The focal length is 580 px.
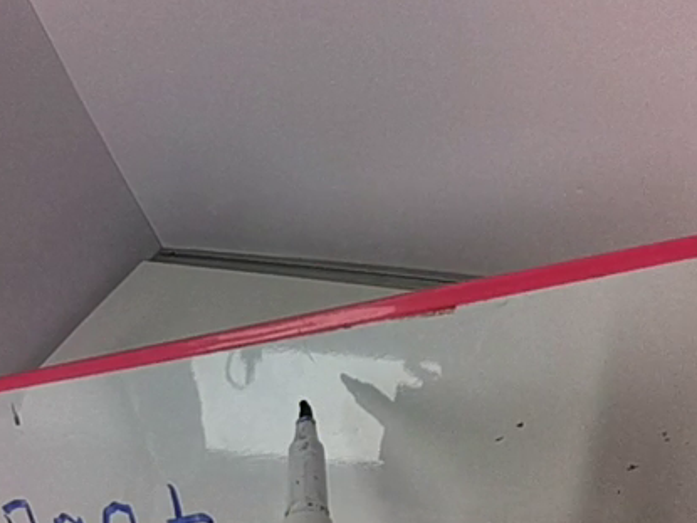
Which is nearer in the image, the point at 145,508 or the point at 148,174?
the point at 145,508

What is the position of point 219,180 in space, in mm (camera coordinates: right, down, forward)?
(-159, -102, 704)

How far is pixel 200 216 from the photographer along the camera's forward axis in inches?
30.52

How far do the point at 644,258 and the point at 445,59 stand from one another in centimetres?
35.7

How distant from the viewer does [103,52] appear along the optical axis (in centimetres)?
65.3

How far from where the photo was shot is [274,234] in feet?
2.358

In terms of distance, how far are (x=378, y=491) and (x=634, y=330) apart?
82 mm

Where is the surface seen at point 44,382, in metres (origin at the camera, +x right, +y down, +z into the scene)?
(-0.106, 0.041, 0.180)

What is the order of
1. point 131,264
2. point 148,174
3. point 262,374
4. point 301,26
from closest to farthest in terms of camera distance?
1. point 262,374
2. point 301,26
3. point 148,174
4. point 131,264

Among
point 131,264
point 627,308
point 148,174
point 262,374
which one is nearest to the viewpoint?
point 627,308

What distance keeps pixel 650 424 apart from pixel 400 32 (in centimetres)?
39.9

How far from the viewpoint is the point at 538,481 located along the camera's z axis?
0.142 meters

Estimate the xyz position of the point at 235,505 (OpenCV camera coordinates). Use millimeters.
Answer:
(-34, 74, 162)

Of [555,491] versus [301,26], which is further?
[301,26]

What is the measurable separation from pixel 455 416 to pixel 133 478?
0.348 feet

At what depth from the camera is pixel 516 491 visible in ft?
0.469

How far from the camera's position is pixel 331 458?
0.156 m

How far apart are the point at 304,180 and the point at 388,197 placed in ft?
0.331

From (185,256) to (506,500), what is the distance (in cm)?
73.1

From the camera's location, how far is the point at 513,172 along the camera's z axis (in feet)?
1.609

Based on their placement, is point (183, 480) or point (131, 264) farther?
point (131, 264)

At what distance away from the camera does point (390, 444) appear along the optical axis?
152 millimetres

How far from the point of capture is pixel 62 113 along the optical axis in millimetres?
717
